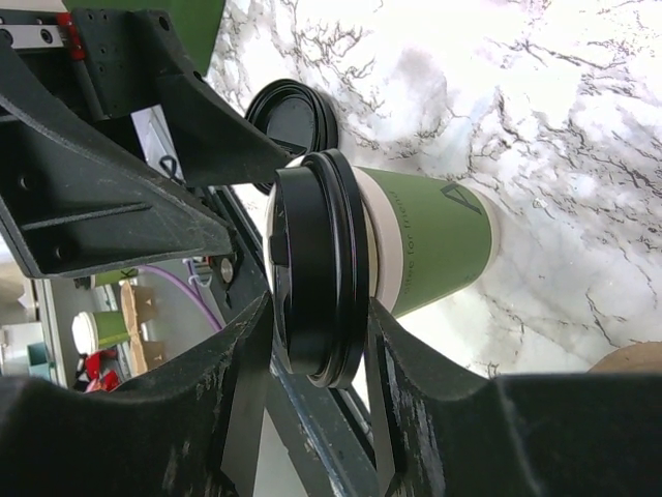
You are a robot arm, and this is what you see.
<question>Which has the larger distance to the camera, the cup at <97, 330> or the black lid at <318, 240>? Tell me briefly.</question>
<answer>The cup.</answer>
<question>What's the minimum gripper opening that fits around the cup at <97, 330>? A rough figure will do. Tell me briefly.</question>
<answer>The cup at <97, 330>: about 4 inches.</answer>
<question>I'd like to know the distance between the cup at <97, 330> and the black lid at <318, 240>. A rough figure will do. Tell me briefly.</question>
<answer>Looks like 34 inches.</answer>
